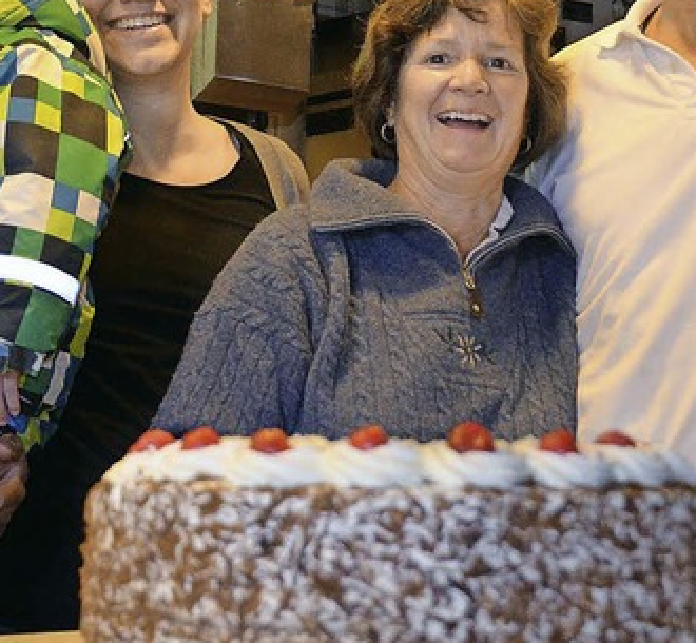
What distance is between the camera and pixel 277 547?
2.87 feet

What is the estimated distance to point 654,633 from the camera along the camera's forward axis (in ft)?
2.93

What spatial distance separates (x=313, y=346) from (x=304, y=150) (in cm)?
186

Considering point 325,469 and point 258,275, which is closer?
point 325,469

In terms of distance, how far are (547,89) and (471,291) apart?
312 millimetres

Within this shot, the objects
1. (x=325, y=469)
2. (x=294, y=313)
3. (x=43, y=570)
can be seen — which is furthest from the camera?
(x=43, y=570)

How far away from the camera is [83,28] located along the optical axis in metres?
1.99

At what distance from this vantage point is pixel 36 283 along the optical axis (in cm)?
181

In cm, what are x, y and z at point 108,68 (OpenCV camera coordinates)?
(-31, -33, 217)

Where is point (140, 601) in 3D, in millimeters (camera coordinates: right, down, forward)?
(-115, 155, 931)

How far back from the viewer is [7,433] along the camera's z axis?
6.18 ft

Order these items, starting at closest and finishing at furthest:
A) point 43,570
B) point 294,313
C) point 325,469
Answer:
point 325,469
point 294,313
point 43,570

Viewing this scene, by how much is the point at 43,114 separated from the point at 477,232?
51 centimetres

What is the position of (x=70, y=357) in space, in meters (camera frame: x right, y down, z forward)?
(-0.33, 0.04, 1.97)

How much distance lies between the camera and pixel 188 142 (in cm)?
218

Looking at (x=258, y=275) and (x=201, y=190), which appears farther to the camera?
(x=201, y=190)

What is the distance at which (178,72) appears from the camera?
2181 mm

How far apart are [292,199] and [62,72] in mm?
423

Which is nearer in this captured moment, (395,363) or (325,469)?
(325,469)

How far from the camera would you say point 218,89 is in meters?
2.91

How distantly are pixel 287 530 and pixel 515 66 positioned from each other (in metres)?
1.12

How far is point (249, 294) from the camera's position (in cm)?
169

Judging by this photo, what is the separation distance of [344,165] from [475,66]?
0.19 metres
